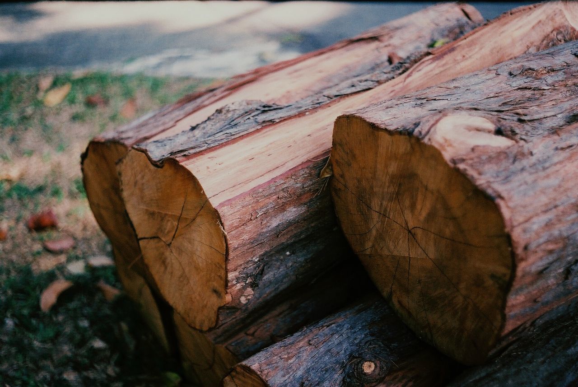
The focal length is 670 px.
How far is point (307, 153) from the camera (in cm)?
100.6
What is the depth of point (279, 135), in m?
1.04
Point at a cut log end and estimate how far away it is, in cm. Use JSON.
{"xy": [423, 235], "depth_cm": 83.8}
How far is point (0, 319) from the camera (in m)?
1.24
